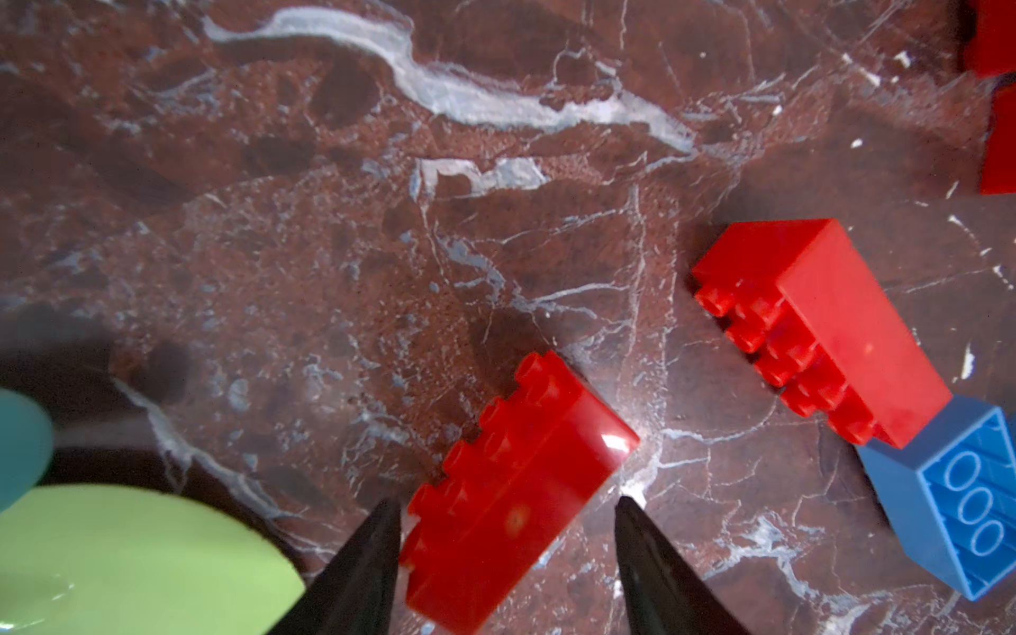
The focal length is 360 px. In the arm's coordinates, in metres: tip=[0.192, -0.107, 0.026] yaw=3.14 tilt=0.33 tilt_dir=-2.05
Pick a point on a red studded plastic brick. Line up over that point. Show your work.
Red studded plastic brick: at (520, 483)
Spot straight below the gripper: (502, 522)
Offset right in the image ≈ 0.002 m
Offset up in the image ≈ 0.016 m
Image right, in the arm's axes = (cos(yaw), sin(yaw)) = (cos(3.14), sin(3.14)) = (-1.000, 0.002)
Image up, in the arm's axes = (-sin(yaw), cos(yaw)) = (-0.002, -1.000)
Move = offset right * image right + offset up * image up = 0.002 * (-1.000, 0.002) + 0.016 * (-0.002, -1.000) = (-0.002, -0.016) m
Target = tip + move = (0.192, -0.107) + (-0.002, -0.016) = (0.190, -0.123) m
Distance to move = sqrt((-0.002)^2 + (-0.016)^2) = 0.016 m
Lined up to begin with (within 0.02 m)? 0.016 < 0.02, so yes
